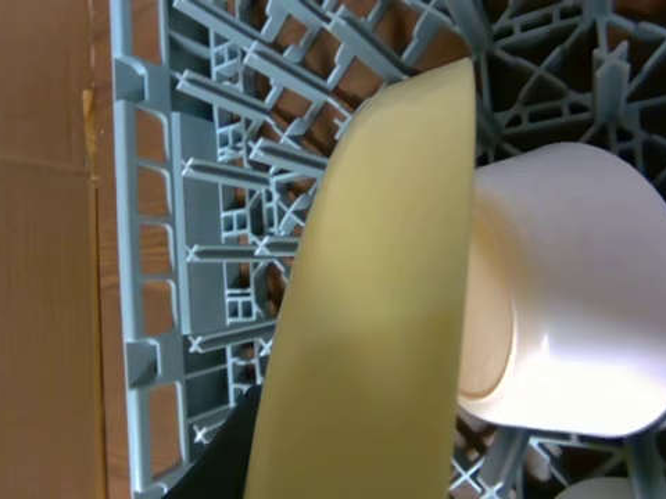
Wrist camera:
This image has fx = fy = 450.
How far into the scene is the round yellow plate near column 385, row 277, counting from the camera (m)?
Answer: 0.068
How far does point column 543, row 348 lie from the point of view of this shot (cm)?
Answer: 14.5
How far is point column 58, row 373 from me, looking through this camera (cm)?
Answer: 42.0
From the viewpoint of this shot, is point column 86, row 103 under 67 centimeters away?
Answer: Yep.
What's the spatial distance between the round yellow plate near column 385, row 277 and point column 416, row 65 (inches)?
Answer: 9.8
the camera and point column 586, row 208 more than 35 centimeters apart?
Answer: Nope.
